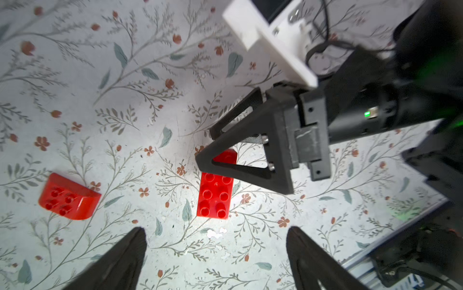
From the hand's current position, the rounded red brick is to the left.
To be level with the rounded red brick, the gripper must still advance 8.0 centimeters.
